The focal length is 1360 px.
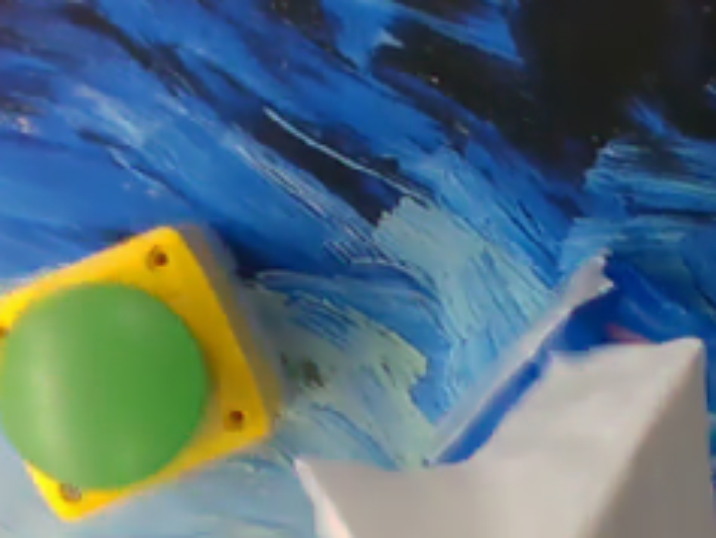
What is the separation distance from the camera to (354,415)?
47.8 cm

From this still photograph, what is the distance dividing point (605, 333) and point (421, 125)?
0.322 feet

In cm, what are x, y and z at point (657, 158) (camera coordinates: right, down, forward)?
(10.3, -3.8, 46.3)

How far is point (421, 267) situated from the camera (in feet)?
1.552

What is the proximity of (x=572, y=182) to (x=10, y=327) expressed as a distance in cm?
18.9

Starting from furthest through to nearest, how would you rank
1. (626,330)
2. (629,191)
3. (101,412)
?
(629,191), (626,330), (101,412)

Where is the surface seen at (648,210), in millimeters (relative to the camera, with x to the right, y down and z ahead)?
(100, -21, 464)

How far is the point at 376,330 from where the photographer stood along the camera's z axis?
476 mm

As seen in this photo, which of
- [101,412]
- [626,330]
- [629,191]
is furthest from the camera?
[629,191]

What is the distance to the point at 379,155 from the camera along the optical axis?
1.550 ft

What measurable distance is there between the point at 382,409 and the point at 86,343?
12.1 cm

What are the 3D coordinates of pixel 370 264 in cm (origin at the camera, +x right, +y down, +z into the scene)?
(0.4, -0.2, 47.5)

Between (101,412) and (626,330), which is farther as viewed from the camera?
(626,330)

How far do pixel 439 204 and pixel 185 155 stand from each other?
88 mm

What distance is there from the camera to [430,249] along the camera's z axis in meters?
0.472

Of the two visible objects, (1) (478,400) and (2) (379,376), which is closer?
(1) (478,400)

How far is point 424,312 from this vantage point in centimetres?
47.4

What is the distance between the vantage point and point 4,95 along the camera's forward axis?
0.484 m

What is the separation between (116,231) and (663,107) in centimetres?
19.2

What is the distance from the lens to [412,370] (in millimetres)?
475

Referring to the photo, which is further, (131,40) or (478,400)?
(131,40)

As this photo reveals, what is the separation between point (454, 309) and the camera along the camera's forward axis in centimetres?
47.3
